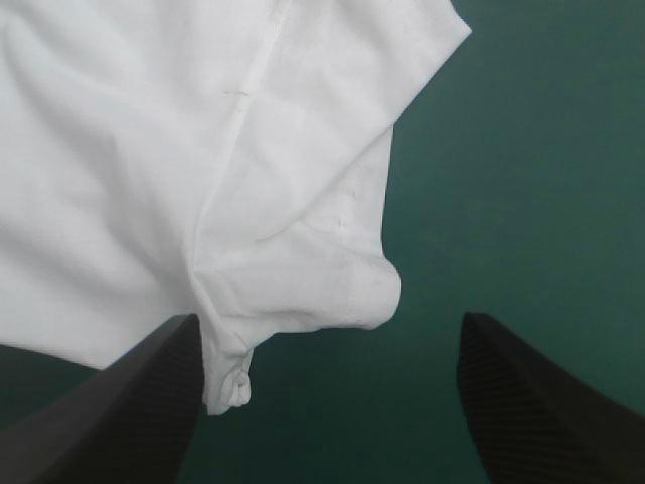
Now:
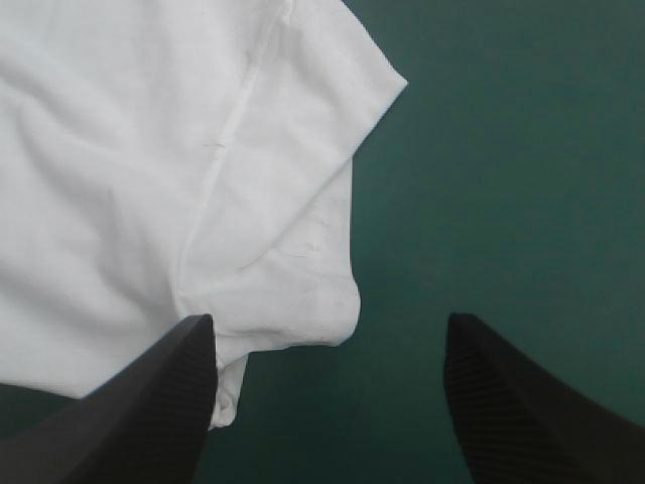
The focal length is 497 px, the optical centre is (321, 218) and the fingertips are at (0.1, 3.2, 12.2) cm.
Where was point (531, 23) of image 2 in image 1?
out of view
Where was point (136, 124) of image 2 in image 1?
[144, 59]
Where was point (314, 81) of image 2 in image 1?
[361, 21]
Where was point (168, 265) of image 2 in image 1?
[182, 233]
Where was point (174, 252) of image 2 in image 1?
[189, 218]
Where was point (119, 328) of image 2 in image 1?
[130, 295]
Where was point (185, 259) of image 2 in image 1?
[201, 227]
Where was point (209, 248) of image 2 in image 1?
[228, 216]
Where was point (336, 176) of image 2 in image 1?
[378, 140]
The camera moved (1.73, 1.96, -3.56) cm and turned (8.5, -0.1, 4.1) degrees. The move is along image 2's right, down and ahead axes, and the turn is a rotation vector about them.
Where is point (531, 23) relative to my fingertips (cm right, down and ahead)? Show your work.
Match in image 1: out of view, so can't triangulate
Estimated depth ≈ 28.5 cm
Right of the camera ≈ 11.9 cm
Down from the camera ≈ -11.1 cm
Offset = (right, down, depth) - fingertips = (11.9, -11.1, 28.5) - (0.1, 3.2, 12.2) = (11.8, -14.3, 16.3) cm
If I closed now, would that point be between the fingertips? no
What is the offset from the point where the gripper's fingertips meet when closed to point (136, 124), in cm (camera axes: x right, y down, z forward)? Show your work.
Match in image 1: (144, 59)
Lens distortion: small
Corrected for the turn = (144, 59) rotated by (-8.5, 0.1, -4.1) degrees = (143, 150)
Shift in y = 150 - 124 = 26 px
Pixels from centre = 150 - 218 = -68 px
Depth = (focal length * move down - pixels from centre * move ahead) / shift = (497 * 1.96 - (-68) * (-3.56)) / 26 = (974.12 - 242.08) / 26 = 732.04 / 26 = 28.2 cm
Right of the camera = (x - centre x) * depth / focal length = (136 - 321) * 28.2 / 497 = -10.5 cm
Down from the camera = (y - centre y) * depth / focal length = (124 - 218) * 28.2 / 497 = -5.3 cm
Offset = (right, down, depth) - fingertips = (-10.5, -5.3, 28.2) - (0.1, 3.2, 12.2) = (-10.6, -8.5, 16.0) cm
If I closed now, would that point be between the fingertips? no
